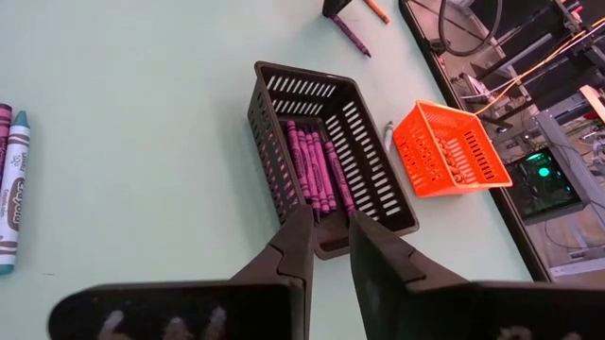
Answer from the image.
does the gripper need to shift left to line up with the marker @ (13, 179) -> Yes.
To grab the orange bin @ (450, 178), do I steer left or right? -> right
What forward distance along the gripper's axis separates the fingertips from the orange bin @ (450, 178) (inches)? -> 8
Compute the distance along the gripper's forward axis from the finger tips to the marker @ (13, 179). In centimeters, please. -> 5
